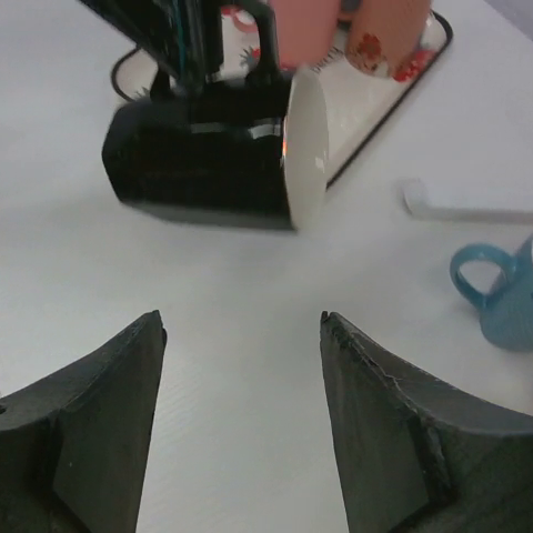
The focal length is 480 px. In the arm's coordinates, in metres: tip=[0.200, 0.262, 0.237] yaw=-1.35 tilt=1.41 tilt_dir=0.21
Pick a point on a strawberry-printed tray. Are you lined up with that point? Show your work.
Strawberry-printed tray: pixel (363, 97)
Spot straight below the gripper: (218, 446)
Error right in the image ≈ 0.148 m
Error up in the image ≈ 0.361 m
Image right, in the arm's axes = (cos(yaw), sin(yaw)) = (cos(-1.35), sin(-1.35)) = (0.219, -0.976)
Image up, in the arm's axes = (-sin(yaw), cos(yaw)) = (0.976, 0.219)
Move = error right × image right + error up × image up = 0.148 × (0.219, -0.976) + 0.361 × (0.976, 0.219) = (0.385, -0.065) m
Goal = tip + move = (0.200, 0.262) + (0.385, -0.065) = (0.585, 0.197) m
Length of the move = √(0.385² + (-0.065)²) = 0.390 m
Lined up (within 0.02 m)? 0.390 ≥ 0.02, so no
